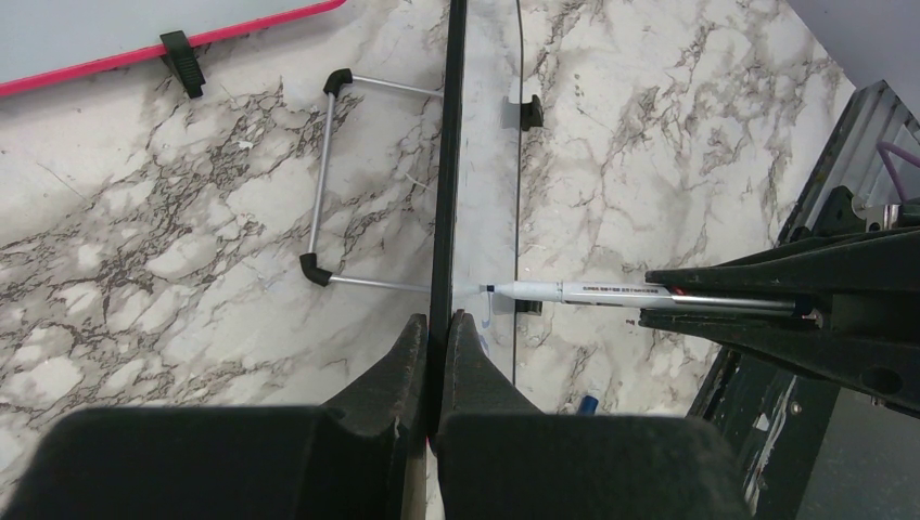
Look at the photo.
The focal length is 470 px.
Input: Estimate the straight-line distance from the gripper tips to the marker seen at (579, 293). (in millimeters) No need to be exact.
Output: 77
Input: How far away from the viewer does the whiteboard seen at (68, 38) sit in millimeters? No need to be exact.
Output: 251
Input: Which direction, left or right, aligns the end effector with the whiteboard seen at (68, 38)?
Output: left
